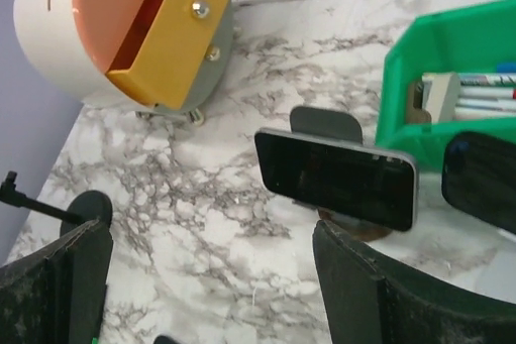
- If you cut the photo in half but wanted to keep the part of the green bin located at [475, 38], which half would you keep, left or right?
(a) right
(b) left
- a
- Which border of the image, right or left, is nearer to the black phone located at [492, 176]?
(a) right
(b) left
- a
